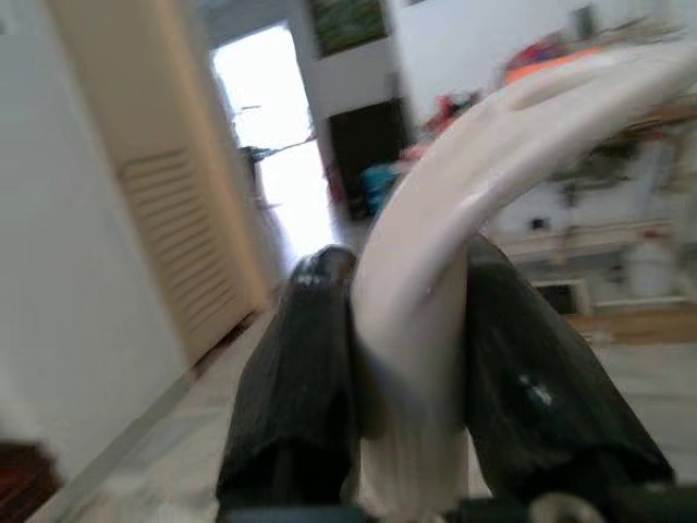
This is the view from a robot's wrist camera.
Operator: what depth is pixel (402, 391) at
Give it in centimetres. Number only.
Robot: 6.8
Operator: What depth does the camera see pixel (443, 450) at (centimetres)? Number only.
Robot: 7.6
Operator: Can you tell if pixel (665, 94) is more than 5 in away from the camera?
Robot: No.
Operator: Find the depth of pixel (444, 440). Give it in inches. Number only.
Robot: 2.9
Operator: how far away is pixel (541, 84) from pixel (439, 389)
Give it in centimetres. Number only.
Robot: 5.0
